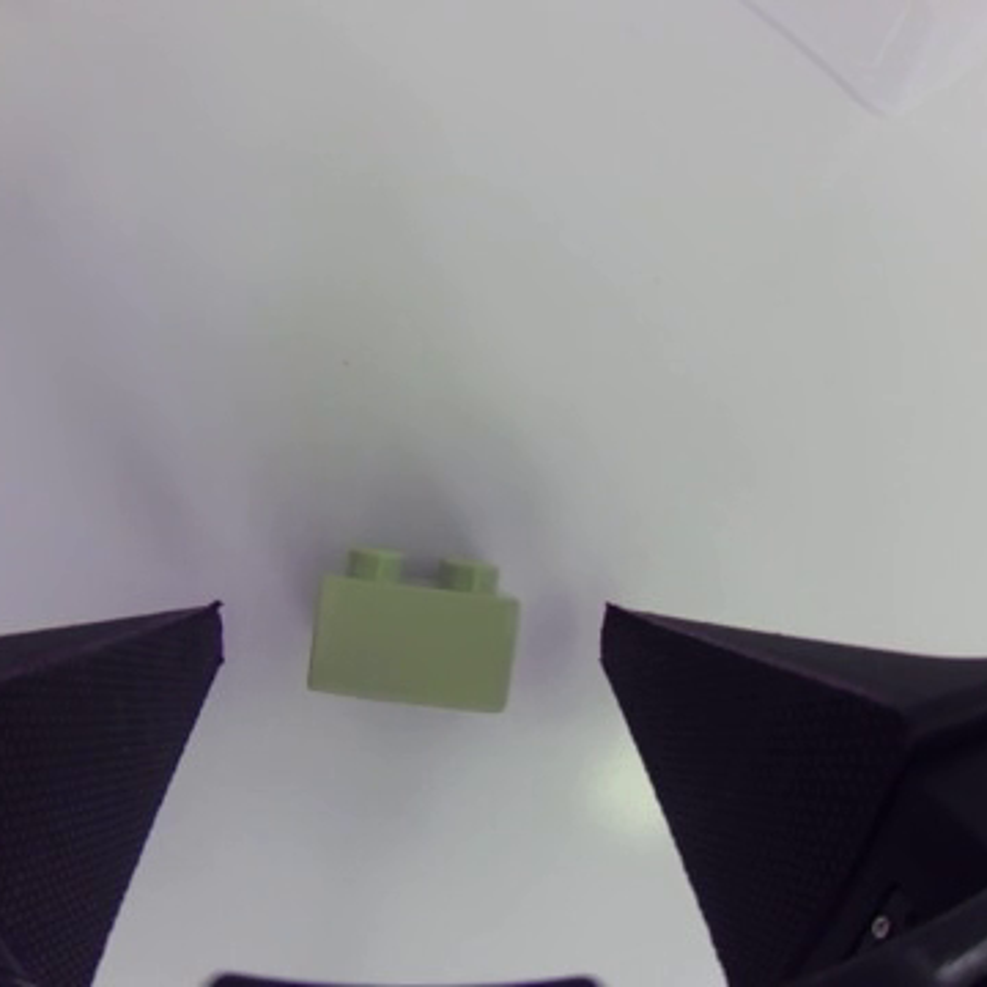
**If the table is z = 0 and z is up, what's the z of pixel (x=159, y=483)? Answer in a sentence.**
It's 0.0 centimeters up.

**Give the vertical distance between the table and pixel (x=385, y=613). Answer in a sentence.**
Its height is 3.4 centimeters.

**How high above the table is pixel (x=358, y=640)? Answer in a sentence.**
Its height is 3.4 centimeters.

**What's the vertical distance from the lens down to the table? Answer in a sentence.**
The camera is at 12.7 centimeters.

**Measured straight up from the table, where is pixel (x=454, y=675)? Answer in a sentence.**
It's 3.4 centimeters up.

